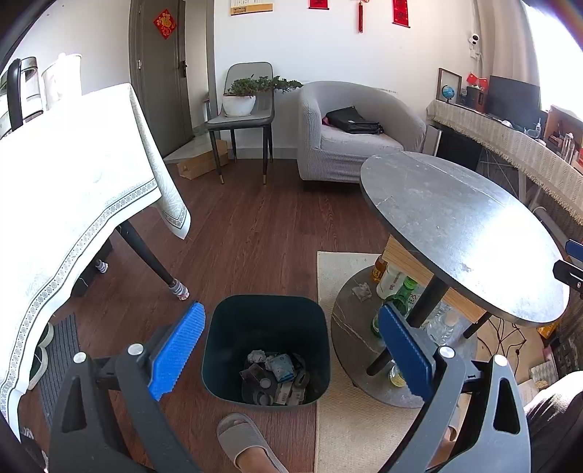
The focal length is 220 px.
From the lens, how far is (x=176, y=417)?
16.81 inches

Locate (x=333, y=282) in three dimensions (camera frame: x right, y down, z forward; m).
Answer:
(0.167, 0.157, 0.820)

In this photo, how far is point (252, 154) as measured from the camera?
69.43 inches

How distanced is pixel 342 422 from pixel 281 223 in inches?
35.12

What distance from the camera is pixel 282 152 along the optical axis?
172.2 cm

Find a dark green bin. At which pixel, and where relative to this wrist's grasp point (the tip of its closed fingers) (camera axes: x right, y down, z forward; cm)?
[222, 349], offset (-14.8, 20.7, 31.0)

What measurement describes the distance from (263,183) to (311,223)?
520 millimetres

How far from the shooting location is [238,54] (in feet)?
3.946

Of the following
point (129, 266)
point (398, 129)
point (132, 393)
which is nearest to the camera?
point (132, 393)

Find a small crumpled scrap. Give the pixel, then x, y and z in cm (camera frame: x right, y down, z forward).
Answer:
(361,291), at (21.2, 14.9, 62.7)

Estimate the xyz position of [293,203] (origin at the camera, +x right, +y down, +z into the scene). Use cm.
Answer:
(2.4, -20.7, 123.7)

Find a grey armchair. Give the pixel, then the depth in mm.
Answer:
(350, 146), 1061 mm

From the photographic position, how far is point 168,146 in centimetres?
205.4

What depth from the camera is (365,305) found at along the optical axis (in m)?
0.589

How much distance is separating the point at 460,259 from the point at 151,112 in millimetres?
2502

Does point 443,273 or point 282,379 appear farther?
point 282,379

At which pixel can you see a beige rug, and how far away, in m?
(346, 418), 0.447 m

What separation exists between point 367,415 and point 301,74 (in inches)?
75.17

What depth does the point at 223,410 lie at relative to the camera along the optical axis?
0.467 meters

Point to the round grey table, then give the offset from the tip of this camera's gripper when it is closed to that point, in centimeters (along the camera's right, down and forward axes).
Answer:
[456,233], offset (21.0, -4.4, 9.5)

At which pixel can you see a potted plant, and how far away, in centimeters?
(244, 106), 120.8 centimeters

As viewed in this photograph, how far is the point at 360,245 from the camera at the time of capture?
0.979 meters

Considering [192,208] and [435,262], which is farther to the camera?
[192,208]
